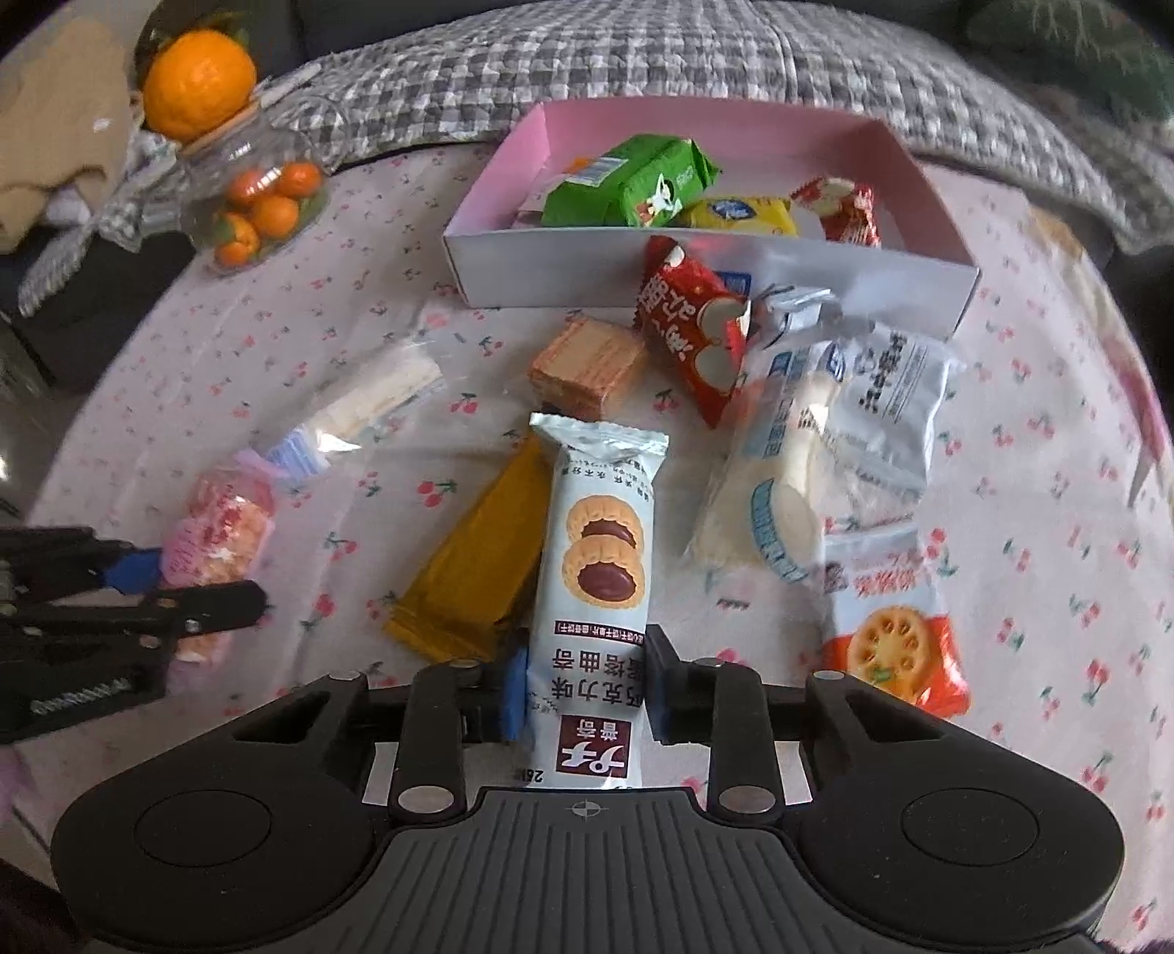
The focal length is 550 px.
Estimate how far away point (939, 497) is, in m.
0.179
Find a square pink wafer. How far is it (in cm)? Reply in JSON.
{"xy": [588, 363], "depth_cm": 20.5}
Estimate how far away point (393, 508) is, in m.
0.210
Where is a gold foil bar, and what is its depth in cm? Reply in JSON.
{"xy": [477, 565], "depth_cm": 17.5}
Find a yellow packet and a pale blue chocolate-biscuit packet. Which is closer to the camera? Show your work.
Yellow packet: at (742, 212), depth ≈ 24.0 cm
Pale blue chocolate-biscuit packet: at (598, 572), depth ≈ 13.1 cm
Compare the depths: 13.1 < 24.0
Closer to the camera: pale blue chocolate-biscuit packet
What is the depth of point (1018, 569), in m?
0.159
